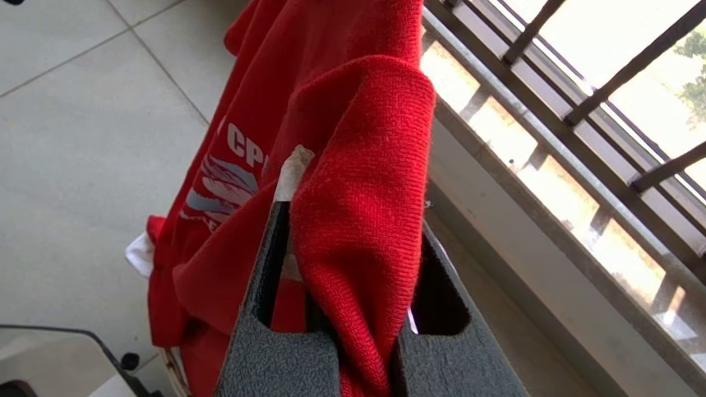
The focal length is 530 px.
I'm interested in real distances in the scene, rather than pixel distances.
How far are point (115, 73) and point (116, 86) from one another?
1.24 inches

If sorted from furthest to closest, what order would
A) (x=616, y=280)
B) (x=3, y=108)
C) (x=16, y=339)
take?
(x=3, y=108)
(x=616, y=280)
(x=16, y=339)

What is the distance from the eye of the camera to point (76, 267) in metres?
0.864

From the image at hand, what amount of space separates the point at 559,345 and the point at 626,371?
0.126 meters

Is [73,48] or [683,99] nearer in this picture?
[683,99]

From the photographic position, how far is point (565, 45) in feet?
2.580

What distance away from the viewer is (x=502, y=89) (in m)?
0.815

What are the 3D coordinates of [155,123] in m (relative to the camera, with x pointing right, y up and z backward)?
(-0.376, 0.142, -0.975)

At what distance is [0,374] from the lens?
593mm

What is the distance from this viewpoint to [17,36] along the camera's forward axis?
1.011 meters

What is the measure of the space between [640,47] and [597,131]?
13.3 centimetres

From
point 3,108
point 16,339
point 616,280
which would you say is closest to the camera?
point 16,339

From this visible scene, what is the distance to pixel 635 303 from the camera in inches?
30.25

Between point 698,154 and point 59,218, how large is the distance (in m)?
0.960

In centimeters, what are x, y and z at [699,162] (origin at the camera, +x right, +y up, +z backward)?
(42.1, 4.5, -69.4)

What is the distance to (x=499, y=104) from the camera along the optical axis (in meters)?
0.840

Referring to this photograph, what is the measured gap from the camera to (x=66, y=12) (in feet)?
3.431

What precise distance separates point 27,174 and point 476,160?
30.79 inches

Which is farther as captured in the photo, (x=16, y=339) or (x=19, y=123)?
(x=19, y=123)

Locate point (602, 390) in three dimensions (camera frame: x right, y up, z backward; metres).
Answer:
(0.424, -0.329, -0.963)

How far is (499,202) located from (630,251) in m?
0.189

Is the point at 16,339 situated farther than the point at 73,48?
No

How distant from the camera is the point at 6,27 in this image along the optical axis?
101.3 cm
